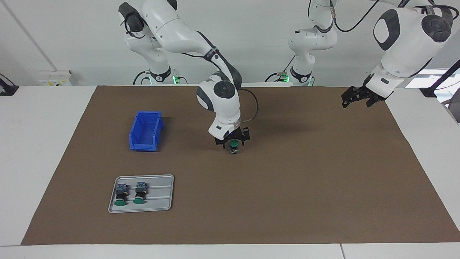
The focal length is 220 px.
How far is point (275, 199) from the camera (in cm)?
87.9
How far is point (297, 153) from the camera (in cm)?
99.9
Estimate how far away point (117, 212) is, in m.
0.840
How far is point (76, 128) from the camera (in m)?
1.051
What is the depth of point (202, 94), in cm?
75.4
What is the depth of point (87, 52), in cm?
173.0
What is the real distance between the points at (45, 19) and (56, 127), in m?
0.960
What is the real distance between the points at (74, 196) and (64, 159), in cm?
19.2
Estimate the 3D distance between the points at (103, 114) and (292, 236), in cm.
102.3
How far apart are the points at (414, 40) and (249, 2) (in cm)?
119.3
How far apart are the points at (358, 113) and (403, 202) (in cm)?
45.8
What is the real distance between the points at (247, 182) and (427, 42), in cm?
69.7
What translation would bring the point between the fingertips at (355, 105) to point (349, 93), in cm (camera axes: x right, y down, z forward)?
-6.6, -3.0, -8.0
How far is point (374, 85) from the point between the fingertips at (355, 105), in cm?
21.0
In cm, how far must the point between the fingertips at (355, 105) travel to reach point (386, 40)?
27.1
